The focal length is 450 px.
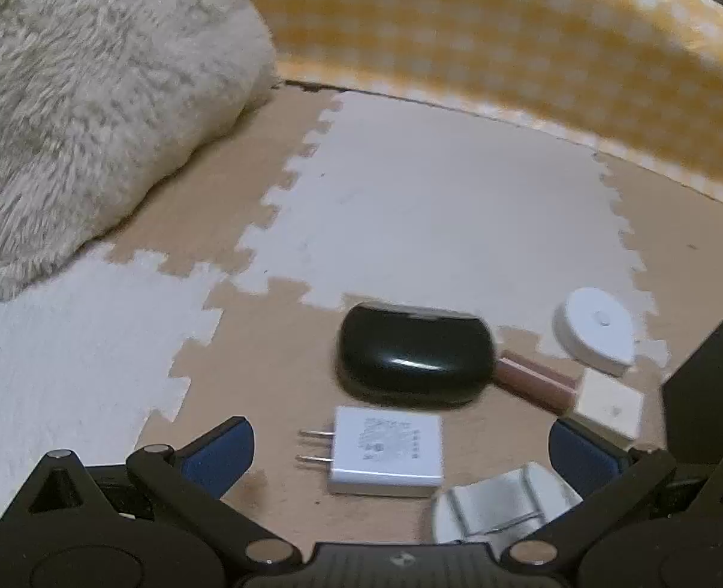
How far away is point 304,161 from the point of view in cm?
35.3

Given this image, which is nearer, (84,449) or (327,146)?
(84,449)

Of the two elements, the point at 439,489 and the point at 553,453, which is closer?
the point at 553,453

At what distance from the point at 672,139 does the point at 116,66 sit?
529 mm

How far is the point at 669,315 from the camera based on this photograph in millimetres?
274

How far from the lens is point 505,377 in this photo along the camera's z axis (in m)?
0.22

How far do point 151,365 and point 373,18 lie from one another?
1.222ft

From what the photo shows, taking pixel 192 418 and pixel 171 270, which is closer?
pixel 192 418

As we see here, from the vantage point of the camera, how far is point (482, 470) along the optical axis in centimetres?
19.5

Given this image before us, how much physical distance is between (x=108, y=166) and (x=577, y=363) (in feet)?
1.04

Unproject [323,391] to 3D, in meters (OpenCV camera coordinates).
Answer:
(-0.019, 0.048, 0.219)

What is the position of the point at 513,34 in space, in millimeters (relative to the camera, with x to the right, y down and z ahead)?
(139, -251, 358)

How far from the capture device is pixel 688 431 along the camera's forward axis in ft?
0.61

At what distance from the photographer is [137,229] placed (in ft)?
0.94

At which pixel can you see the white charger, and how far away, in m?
[385, 450], 0.177 m

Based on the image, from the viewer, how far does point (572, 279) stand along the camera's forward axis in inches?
11.35

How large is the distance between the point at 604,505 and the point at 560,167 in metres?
0.39

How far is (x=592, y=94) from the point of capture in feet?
1.26
